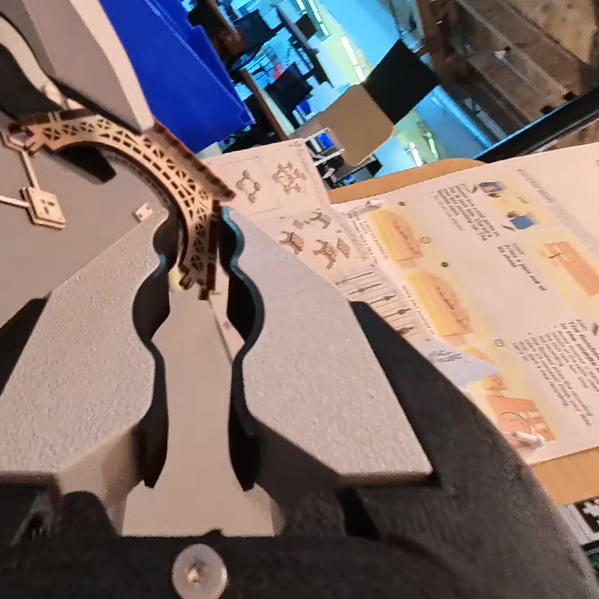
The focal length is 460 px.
sensor-to-printed instruction sheet located at column 513, row 297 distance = 476 millimeters
3D distance between point column 50, row 378 and point column 74, row 282 = 27 millimeters
Distance (the blue bin located at column 172, row 57, the printed instruction sheet located at column 513, row 297) = 389 millimeters
point column 295, row 337/point column 524, row 442 closer to camera = point column 295, row 337
distant one of point column 19, row 86, the blue bin located at column 172, row 57 = the blue bin located at column 172, row 57
point column 353, row 445–point column 19, row 86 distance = 130 millimeters
lens-to-point column 74, row 282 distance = 91 millimeters
greater camera distance (point column 50, row 378, point column 430, row 256) = point column 430, row 256
